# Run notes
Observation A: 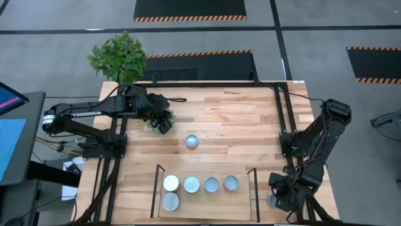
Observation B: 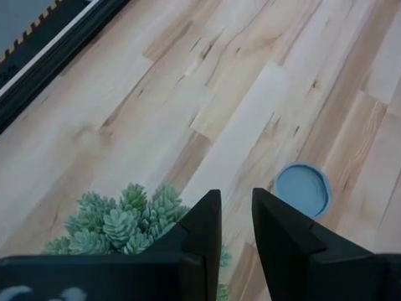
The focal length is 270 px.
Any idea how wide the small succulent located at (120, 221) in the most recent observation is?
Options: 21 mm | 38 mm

21 mm

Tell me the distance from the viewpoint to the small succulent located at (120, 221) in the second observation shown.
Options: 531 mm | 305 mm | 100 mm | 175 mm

175 mm

